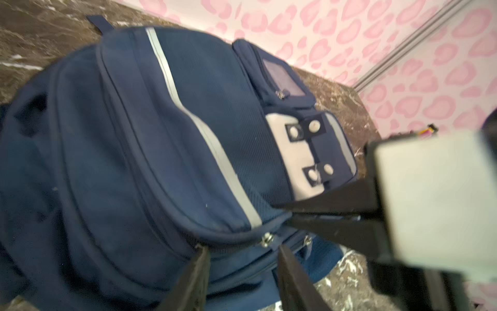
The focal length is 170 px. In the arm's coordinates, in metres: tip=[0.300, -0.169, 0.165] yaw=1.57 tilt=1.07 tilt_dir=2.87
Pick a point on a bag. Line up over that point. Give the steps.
Bag: at (169, 132)
Where the gripper would land: (232, 257)
Offset right in the picture: about -0.049 m
Offset up in the picture: about 0.079 m
Picture right, in the arm's axes = (cos(yaw), sin(yaw)) = (cos(1.57), sin(1.57)) = (0.001, 1.000)
Picture up, in the arm's axes = (-sin(yaw), cos(yaw)) = (-1.000, 0.001)
Move = offset right * picture right + offset up * picture up = -0.049 * (0.001, 1.000) + 0.079 * (-1.000, 0.001) = (-0.079, -0.049) m
Goal = tip + move = (0.300, -0.169) + (-0.079, -0.049) = (0.221, -0.218) m
Distance to move = sqrt((-0.079)^2 + (-0.049)^2) = 0.093 m
Already lined up (within 0.02 m)? 0.093 >= 0.02, so no
